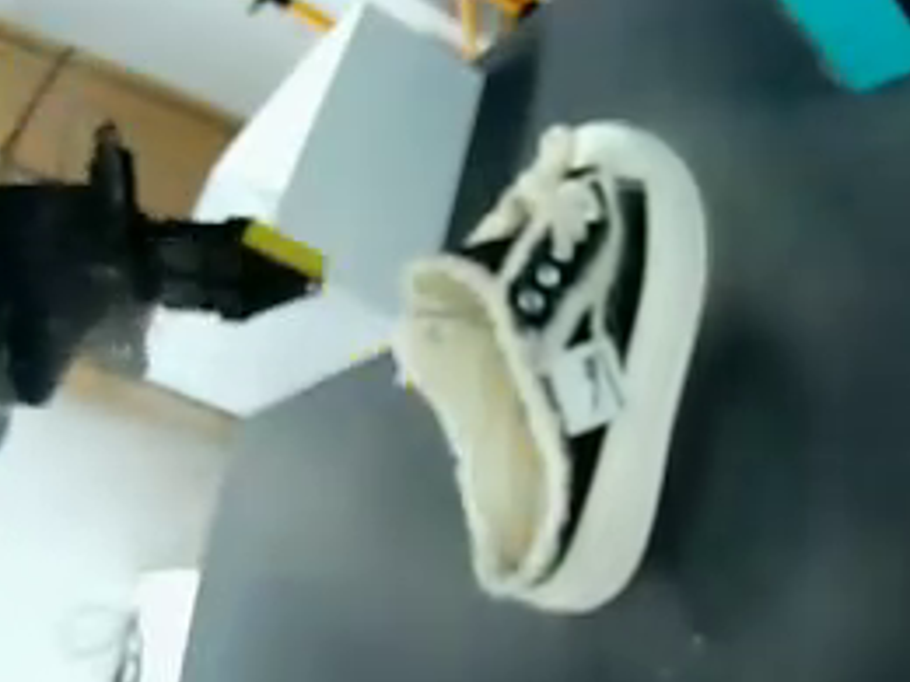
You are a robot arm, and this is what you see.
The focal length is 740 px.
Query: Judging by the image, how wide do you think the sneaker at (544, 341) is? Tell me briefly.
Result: Approximately 13.8 centimeters.
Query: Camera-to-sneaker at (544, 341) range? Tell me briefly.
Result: Looks like 31.0 centimeters.
